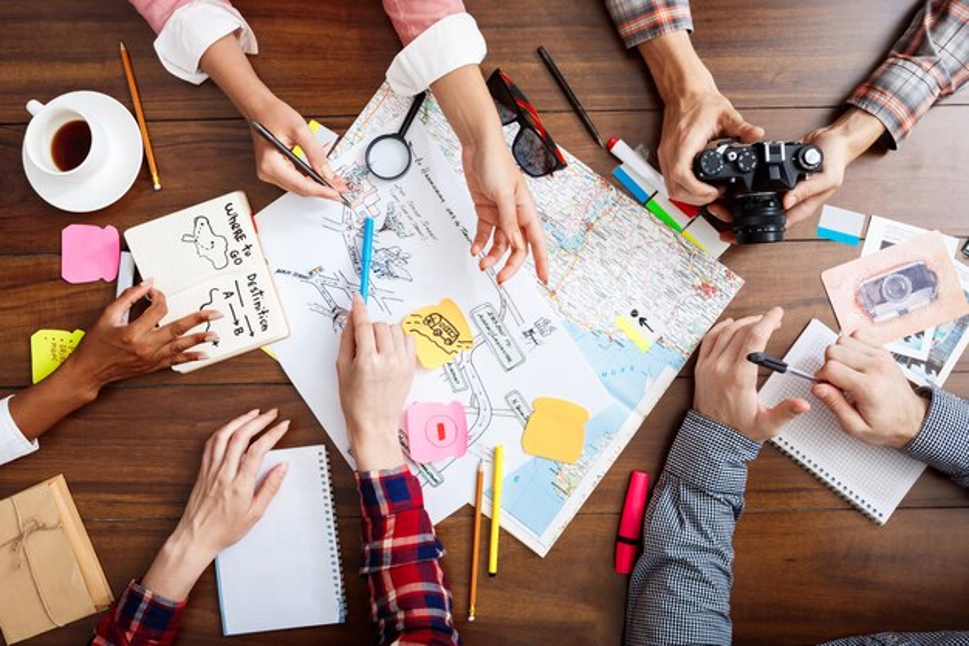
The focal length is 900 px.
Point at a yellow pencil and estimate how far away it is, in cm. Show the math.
Pixel: (475, 539)
Edges: (471, 620), (482, 460)
Size in pixels = √((482 − 471)² + (620 − 460)²) = 160 px
Actual size ≈ 18.1 cm
Distance from the camera = focal length × actual size / size in pixels = 900 × 18.1 / 160 = 101.8 cm
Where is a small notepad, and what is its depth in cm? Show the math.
Pixel: (832, 443)
Edges: (784, 358), (890, 515)
Size in pixels = √((890 − 784)² + (515 − 358)²) = 189 px
Actual size ≈ 21.6 cm
Distance from the camera = focal length × actual size / size in pixels = 900 × 21.6 / 189 = 102.9 cm
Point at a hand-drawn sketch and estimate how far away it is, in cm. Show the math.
Pixel: (409, 290)
Edges: (291, 194), (601, 408)
Size in pixels = √((601 − 291)² + (408 − 194)²) = 377 px
Actual size ≈ 43.5 cm
Distance from the camera = focal length × actual size / size in pixels = 900 × 43.5 / 377 = 103.8 cm
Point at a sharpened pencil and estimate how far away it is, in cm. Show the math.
Pixel: (140, 115)
Edges: (121, 41), (158, 189)
Size in pixels = √((158 − 121)² + (189 − 41)²) = 153 px
Actual size ≈ 18.0 cm
Distance from the camera = focal length × actual size / size in pixels = 900 × 18.0 / 153 = 105.9 cm
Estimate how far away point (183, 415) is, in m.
1.048
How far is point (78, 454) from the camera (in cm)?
104.6
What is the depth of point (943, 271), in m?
1.041
